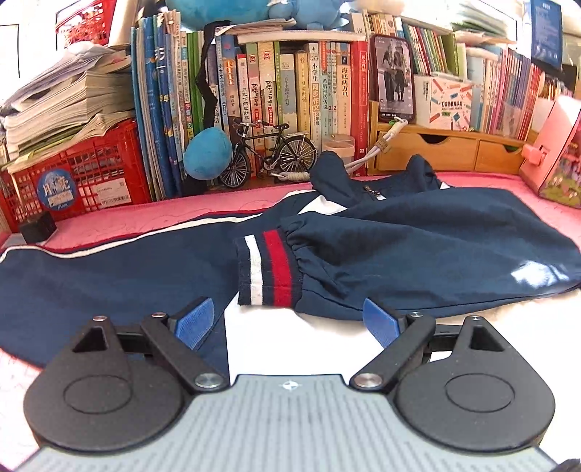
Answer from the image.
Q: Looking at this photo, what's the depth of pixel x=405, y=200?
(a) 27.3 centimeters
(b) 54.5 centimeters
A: a
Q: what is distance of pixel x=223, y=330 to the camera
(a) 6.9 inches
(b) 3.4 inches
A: a
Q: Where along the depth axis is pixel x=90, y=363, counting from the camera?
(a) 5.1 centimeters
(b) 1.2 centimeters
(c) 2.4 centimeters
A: a
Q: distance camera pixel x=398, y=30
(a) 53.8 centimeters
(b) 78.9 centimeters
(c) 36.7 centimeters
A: c
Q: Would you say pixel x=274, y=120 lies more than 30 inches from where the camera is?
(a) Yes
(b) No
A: b
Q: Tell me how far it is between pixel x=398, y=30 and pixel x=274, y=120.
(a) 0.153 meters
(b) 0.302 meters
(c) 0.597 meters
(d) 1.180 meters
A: b
